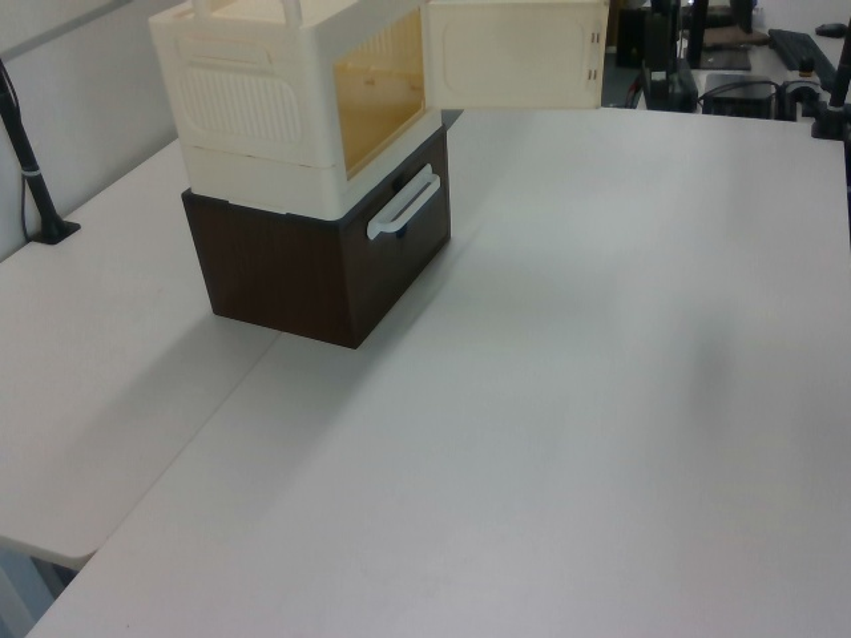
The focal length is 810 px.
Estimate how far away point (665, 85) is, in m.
0.97
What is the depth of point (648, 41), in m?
0.93
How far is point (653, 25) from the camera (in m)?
0.92
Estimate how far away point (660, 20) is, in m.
0.91
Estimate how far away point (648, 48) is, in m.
0.93
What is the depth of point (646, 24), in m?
0.92
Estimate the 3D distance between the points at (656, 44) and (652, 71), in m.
0.04
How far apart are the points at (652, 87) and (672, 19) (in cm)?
7.8
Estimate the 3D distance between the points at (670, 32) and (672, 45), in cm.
2.2
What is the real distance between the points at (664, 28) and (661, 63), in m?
0.04
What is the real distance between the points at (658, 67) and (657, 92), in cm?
3.9
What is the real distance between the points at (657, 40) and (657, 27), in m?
0.01
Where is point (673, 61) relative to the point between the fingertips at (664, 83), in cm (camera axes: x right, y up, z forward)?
1.9, 3.4, 2.3
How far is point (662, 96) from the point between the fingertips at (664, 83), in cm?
5.0
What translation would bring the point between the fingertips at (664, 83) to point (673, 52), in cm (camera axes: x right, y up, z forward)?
1.7, 4.4, 1.7
